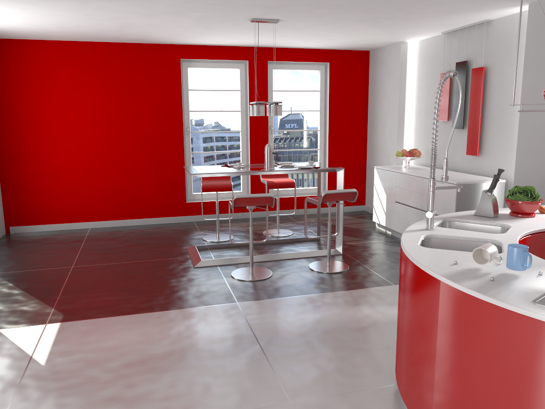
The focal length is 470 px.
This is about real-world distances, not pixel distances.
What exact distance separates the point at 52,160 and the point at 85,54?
1522 millimetres

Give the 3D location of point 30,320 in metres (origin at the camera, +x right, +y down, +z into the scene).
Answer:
(-1.90, 0.91, 3.71)

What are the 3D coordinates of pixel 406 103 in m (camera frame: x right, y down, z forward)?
(1.98, -1.49, 6.98)

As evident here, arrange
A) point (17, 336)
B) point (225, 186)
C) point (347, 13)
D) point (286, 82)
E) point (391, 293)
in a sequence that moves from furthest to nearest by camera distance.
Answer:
1. point (286, 82)
2. point (225, 186)
3. point (347, 13)
4. point (391, 293)
5. point (17, 336)

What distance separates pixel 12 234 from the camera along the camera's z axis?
6511 millimetres

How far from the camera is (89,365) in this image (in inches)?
119

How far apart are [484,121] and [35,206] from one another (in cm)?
596

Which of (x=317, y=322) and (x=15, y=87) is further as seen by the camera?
(x=15, y=87)

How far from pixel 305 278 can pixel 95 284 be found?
2.02 meters

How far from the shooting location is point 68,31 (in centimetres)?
569

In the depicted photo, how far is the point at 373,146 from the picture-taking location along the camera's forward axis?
760cm

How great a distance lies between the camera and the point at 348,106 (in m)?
7.61

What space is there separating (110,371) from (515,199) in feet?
9.39

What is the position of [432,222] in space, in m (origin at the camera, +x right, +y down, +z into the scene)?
(0.96, 0.11, 2.83)

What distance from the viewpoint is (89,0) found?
166 inches

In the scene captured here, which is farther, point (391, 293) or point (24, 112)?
point (24, 112)

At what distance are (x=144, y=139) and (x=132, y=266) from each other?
2.44 meters

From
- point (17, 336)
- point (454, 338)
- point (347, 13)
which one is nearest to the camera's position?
point (454, 338)

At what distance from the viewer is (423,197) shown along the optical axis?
548cm

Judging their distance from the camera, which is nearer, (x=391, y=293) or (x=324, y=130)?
(x=391, y=293)

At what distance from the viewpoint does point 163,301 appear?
4087 mm

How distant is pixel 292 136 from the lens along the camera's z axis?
7.57 meters

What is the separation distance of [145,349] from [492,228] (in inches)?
96.2
